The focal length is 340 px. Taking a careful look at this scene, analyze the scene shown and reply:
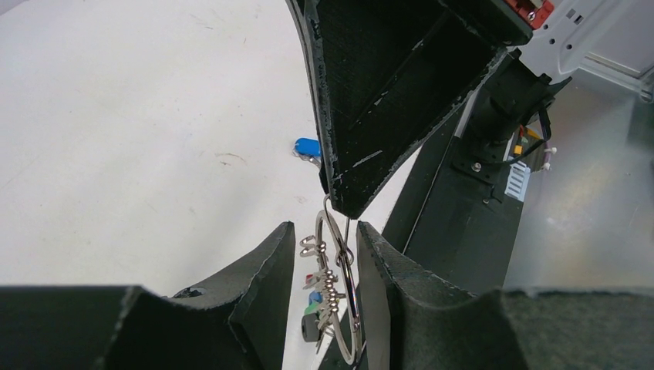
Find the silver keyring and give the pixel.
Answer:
(351, 308)

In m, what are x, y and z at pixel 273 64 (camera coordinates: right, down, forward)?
(-0.095, -0.204, 0.549)

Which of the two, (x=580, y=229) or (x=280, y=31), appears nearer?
(x=580, y=229)

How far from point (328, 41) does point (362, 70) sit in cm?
1.5

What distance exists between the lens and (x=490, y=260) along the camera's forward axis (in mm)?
438

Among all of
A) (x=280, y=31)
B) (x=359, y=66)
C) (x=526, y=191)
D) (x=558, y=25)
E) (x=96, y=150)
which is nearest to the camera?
(x=359, y=66)

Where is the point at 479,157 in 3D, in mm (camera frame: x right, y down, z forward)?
(222, -46, 500)

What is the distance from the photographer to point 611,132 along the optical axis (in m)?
0.56

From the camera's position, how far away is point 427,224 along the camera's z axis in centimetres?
45.3

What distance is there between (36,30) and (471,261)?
74.6 cm

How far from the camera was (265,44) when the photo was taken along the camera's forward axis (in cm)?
56.7

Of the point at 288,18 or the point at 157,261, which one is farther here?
the point at 288,18

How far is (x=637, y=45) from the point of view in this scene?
0.59 meters

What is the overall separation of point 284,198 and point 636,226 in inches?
20.30

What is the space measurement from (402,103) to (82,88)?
1.813ft

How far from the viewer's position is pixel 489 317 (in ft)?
0.11

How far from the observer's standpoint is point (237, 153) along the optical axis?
469 millimetres

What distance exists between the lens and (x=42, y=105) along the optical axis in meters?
0.47

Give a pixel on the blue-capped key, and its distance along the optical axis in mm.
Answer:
(308, 146), 473 mm
